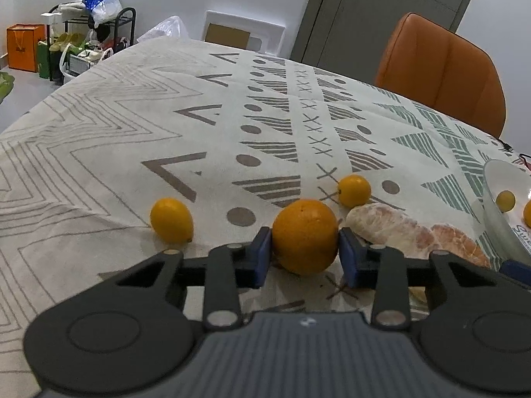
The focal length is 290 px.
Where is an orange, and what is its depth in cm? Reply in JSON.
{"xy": [304, 232], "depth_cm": 13.2}
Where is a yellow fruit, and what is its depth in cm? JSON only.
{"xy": [170, 217], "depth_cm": 14.1}
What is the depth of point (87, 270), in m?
0.111
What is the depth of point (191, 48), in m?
0.378
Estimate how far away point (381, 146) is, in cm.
30.8
